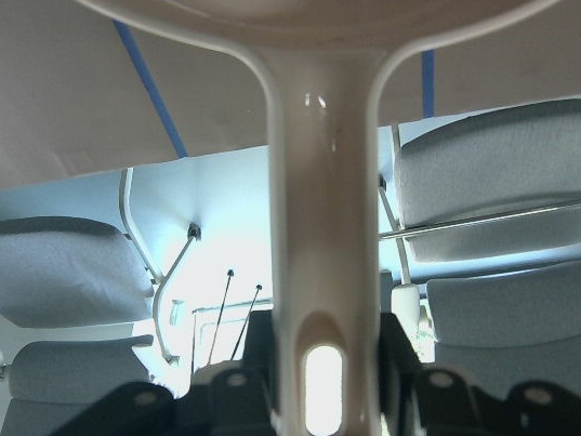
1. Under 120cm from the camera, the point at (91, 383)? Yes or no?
no
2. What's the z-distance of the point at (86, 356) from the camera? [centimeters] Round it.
approximately 158cm
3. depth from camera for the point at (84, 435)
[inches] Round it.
approximately 4in
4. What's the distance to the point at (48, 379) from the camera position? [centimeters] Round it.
approximately 157cm
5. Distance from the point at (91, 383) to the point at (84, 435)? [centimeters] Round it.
approximately 164cm
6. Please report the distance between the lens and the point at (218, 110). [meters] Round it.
approximately 0.45m
